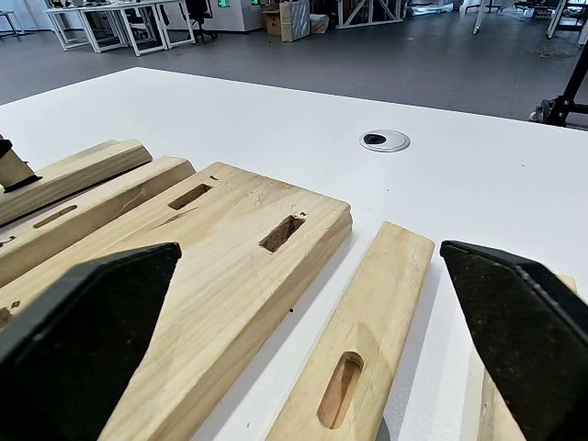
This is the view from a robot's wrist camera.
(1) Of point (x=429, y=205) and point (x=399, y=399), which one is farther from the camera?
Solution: Point (x=429, y=205)
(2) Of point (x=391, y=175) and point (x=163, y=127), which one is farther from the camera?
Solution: Point (x=163, y=127)
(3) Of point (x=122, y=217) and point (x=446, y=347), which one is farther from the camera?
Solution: Point (x=122, y=217)
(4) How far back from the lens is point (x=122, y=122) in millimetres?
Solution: 435 mm
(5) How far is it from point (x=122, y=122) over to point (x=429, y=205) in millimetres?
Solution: 462 mm
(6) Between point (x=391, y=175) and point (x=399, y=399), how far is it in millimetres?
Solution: 201 mm
